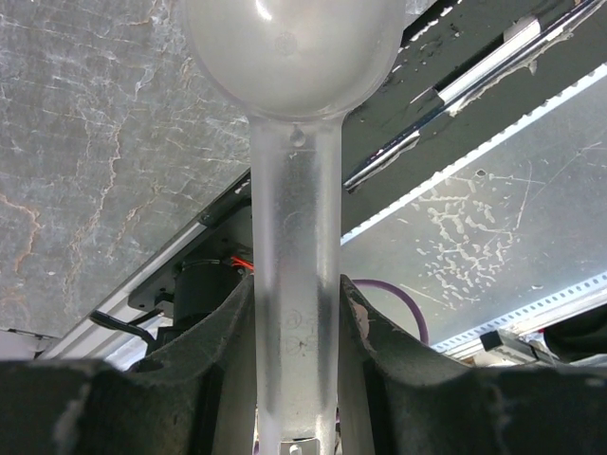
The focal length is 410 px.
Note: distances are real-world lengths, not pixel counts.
What's the distance between the spot at pixel 358,179 and the spot at pixel 465,134? Answer in a sentence.

Taking depth into account, the spot at pixel 358,179 and the spot at pixel 465,134 are 8.7 cm apart.

depth from camera for the spot at pixel 461,180
Answer in a sentence.

In this image, the depth of the spot at pixel 461,180 is roughly 35.3 cm.

Looking at this photo, what's the depth of the spot at pixel 358,179? Answer in a sentence.

The camera's distance to the spot at pixel 358,179 comes out to 33.4 cm.

